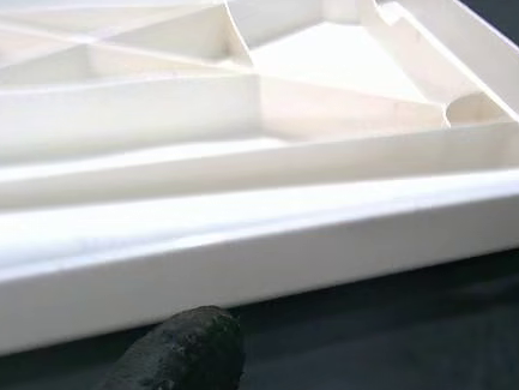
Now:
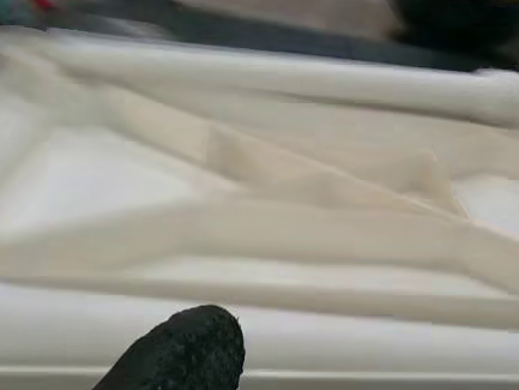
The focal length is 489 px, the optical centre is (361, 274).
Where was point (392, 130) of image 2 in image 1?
out of view
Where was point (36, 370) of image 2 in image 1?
out of view
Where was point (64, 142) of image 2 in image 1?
out of view
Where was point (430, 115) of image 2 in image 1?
out of view
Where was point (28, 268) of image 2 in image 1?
out of view
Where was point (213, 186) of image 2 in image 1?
out of view
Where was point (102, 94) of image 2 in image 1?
out of view
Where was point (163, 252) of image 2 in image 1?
out of view
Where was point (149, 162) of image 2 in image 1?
out of view
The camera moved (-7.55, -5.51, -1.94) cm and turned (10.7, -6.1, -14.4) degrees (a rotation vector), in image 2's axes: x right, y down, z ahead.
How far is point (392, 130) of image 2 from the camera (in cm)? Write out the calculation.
Match in image 1: out of view, so can't triangulate
Depth by eye ≈ 40.0 cm
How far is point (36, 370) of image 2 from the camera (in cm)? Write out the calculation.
Match in image 1: out of view, so can't triangulate
Depth by eye ≈ 15.8 cm
